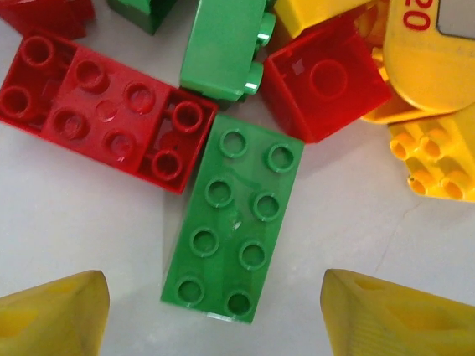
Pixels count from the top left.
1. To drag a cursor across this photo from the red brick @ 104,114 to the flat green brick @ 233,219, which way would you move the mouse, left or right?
right
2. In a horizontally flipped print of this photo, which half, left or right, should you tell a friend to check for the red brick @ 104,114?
right
